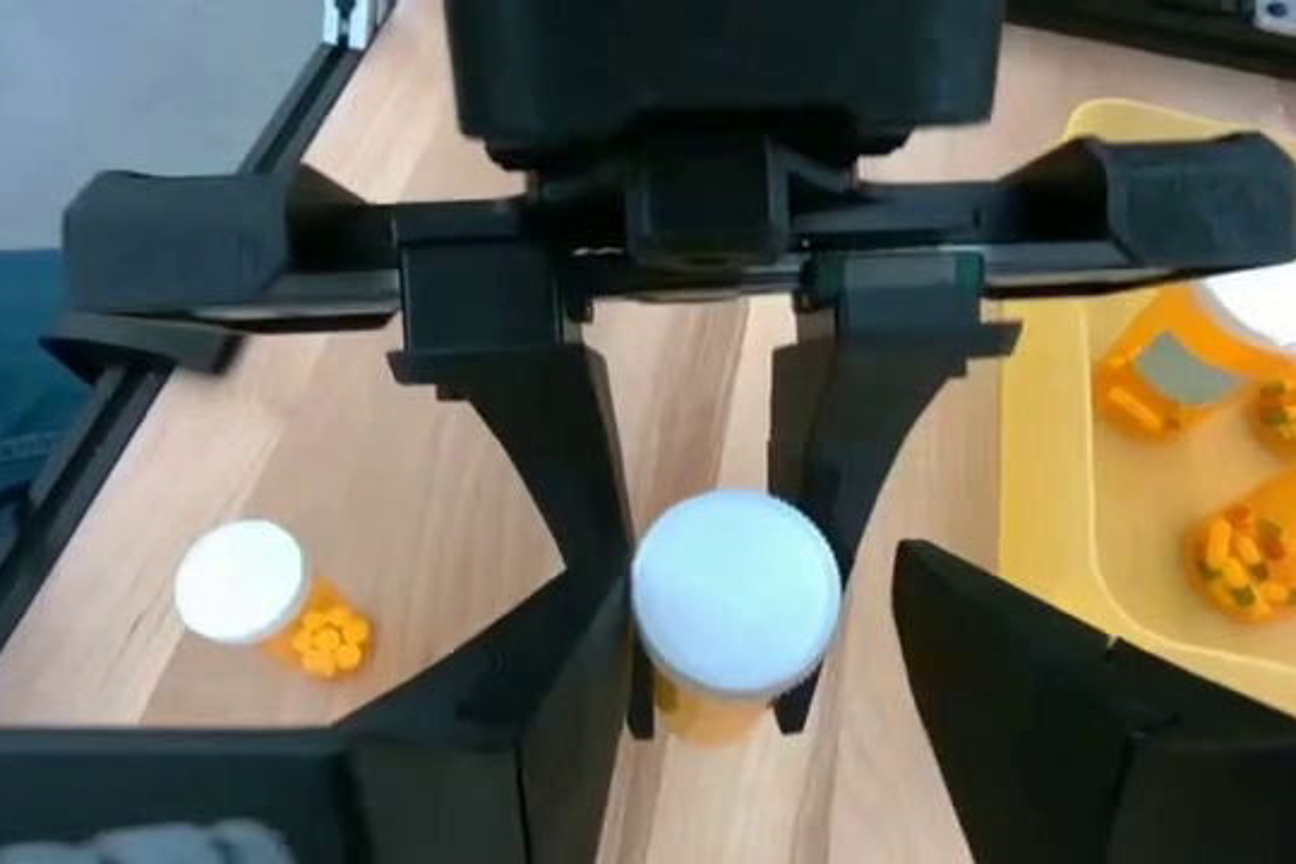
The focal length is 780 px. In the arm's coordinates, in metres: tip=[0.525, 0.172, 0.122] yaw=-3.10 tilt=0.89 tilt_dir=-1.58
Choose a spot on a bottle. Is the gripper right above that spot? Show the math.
Bottle: pixel (735, 567)
Spot straight below the gripper: (762, 567)
Error right in the picture ≈ -0.005 m
Error up in the picture ≈ -0.006 m
Picture right, in the arm's axes = (cos(yaw), sin(yaw)) = (cos(-3.10), sin(-3.10)) = (-0.999, -0.042)
Picture up, in the arm's axes = (-sin(yaw), cos(yaw)) = (0.042, -0.999)
Move = error right × picture right + error up × picture up = -0.005 × (-0.999, -0.042) + (-0.006) × (0.042, -0.999) = (0.005, 0.006) m
Target = tip + move = (0.525, 0.172) + (0.005, 0.006) = (0.530, 0.178) m
Length of the move = √(0.005² + 0.006²) = 0.008 m
Lined up (within 0.02 m)? 0.008 < 0.02, so yes
